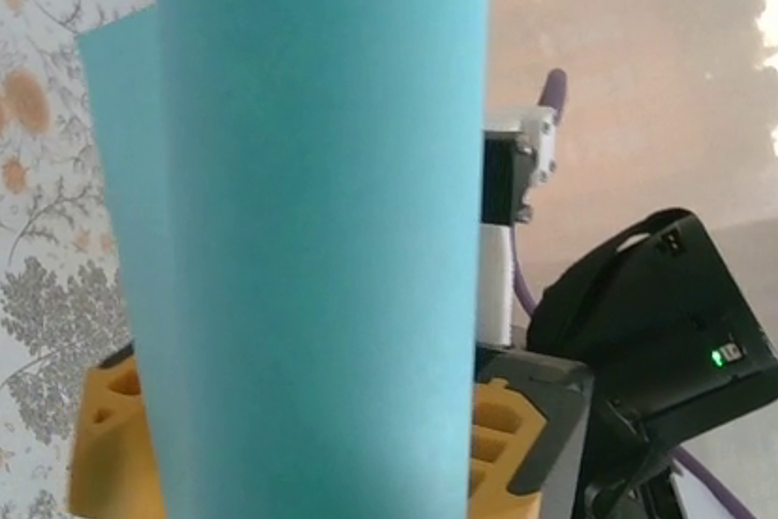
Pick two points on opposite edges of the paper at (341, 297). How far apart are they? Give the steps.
Physical span ≈ 2.2 cm
Edges: (177, 297), (474, 297)
Span in the image = 474 - 177 = 297 px
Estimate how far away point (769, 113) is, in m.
0.68
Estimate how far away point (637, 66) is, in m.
0.70
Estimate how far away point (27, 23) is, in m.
0.47
